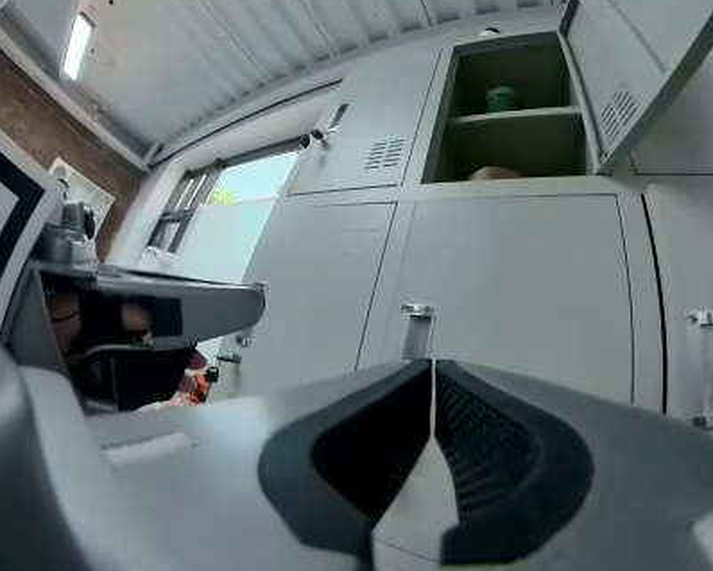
> i need the depth for point (x=446, y=287)
a. 7.2 inches
b. 11.6 inches
b
> camera to point (x=373, y=36) longer than camera to point (x=371, y=326)?
a. Yes
b. No
a
> Give me the depth of point (x=438, y=29).
a. 23.9 inches
b. 41.3 inches
b
